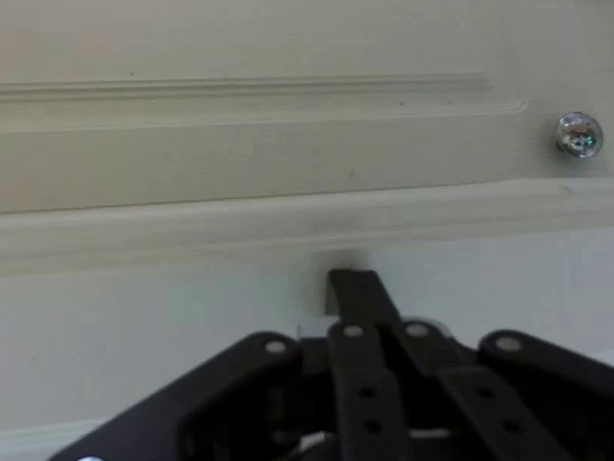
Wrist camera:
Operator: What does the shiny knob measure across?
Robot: From the image, the width of the shiny knob is estimated at 1.1 inches.
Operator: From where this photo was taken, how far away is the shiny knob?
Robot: Relative to the camera, the shiny knob sits at a depth of 14.0 inches.
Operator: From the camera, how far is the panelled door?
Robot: In this image, the depth of the panelled door is roughly 12.3 inches.
